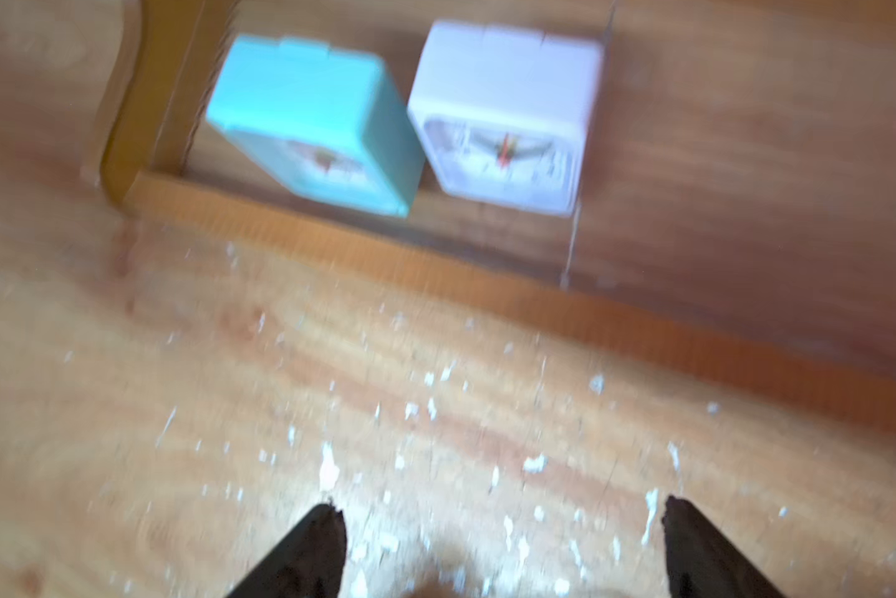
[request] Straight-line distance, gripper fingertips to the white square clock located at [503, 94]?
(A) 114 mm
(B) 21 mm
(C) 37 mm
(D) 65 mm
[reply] (A)
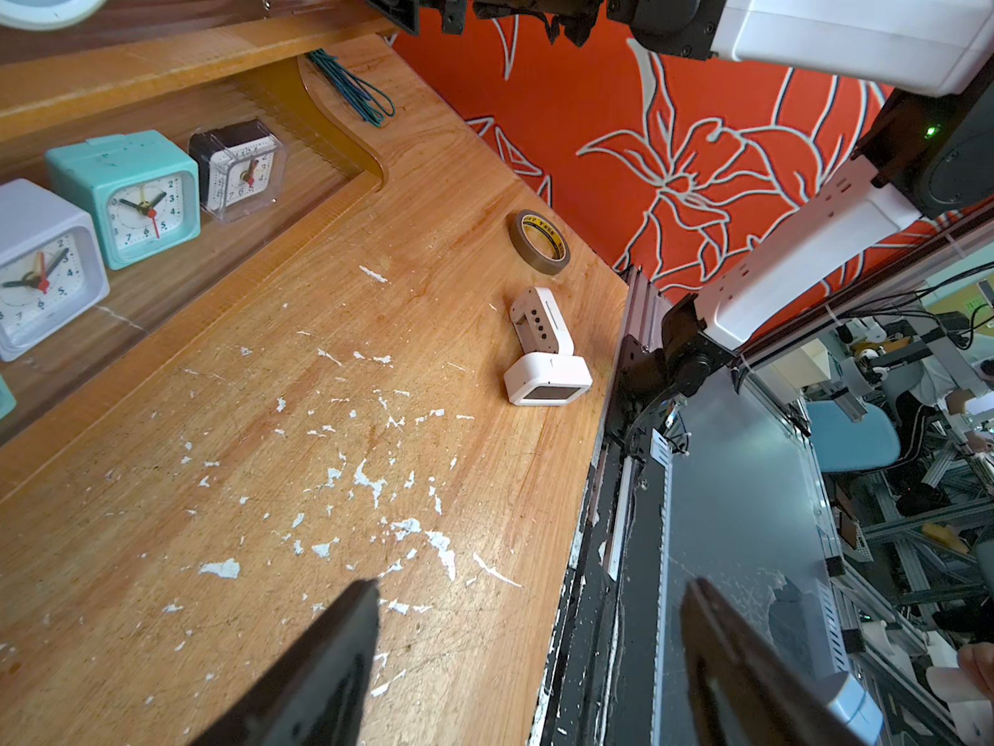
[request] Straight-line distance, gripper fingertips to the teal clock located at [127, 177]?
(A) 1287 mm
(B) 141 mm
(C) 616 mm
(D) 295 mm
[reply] (D)
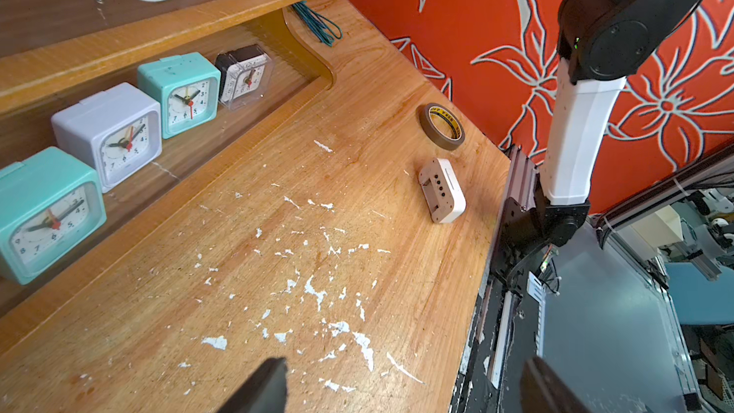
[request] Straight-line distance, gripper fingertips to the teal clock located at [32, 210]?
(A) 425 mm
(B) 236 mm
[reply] (B)
